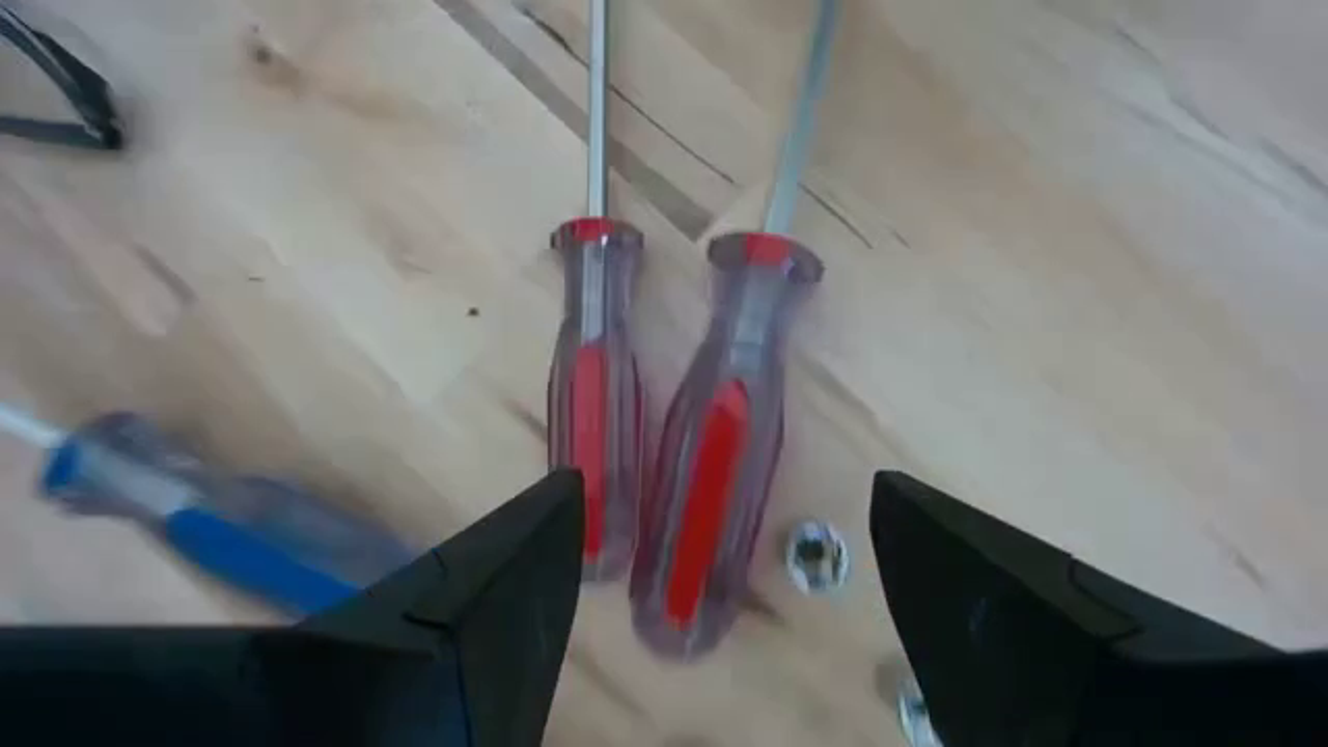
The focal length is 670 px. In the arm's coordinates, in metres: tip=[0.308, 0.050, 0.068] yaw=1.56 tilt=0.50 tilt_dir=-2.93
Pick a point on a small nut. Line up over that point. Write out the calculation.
Small nut: at (814, 555)
Spot straight below the gripper: (736, 483)
Offset right in the picture ≈ 0.019 m
Offset up in the picture ≈ -0.018 m
Picture right, in the arm's axes = (cos(yaw), sin(yaw)) = (cos(1.56), sin(1.56)) = (0.011, 1.000)
Picture up, in the arm's axes = (-sin(yaw), cos(yaw)) = (-1.000, 0.011)
Move = offset right × picture right + offset up × picture up = 0.019 × (0.011, 1.000) + (-0.018) × (-1.000, 0.011) = (0.018, 0.019) m
Target = tip + move = (0.308, 0.050) + (0.018, 0.019) = (0.326, 0.069) m
Distance to move = √(0.018² + 0.019²) = 0.026 m
Lined up to begin with (within 0.02 m)? 0.026 ≥ 0.02, so no
